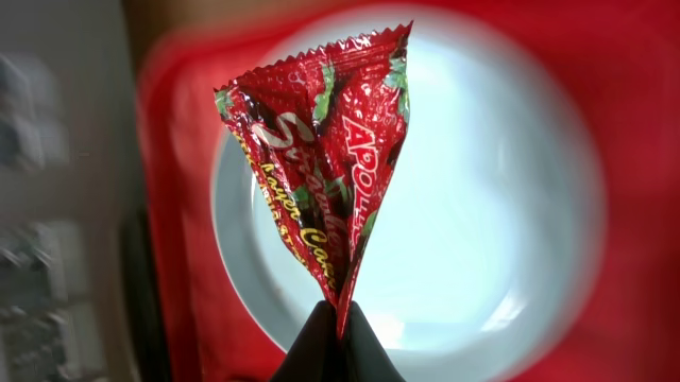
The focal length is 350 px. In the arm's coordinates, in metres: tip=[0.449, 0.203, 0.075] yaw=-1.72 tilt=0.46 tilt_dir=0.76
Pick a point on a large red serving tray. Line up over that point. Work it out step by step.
Large red serving tray: pixel (602, 42)
Going straight down, the gripper lands at: (394, 241)
Error right in the image ≈ 0.074 m
Error up in the image ≈ 0.083 m
Image right, in the arm's axes = (cos(yaw), sin(yaw)) = (cos(-1.72), sin(-1.72)) = (-0.149, -0.989)
Image up, in the arm's axes = (-sin(yaw), cos(yaw)) = (0.989, -0.149)
Move = error right × image right + error up × image up = 0.074 × (-0.149, -0.989) + 0.083 × (0.989, -0.149) = (0.071, -0.086) m
Goal = tip + move = (0.449, 0.203) + (0.071, -0.086) = (0.520, 0.117) m
Length of the move = √(0.071² + (-0.086)²) = 0.112 m
Lined up before the move (within 0.02 m)? 0.112 ≥ 0.02, so no
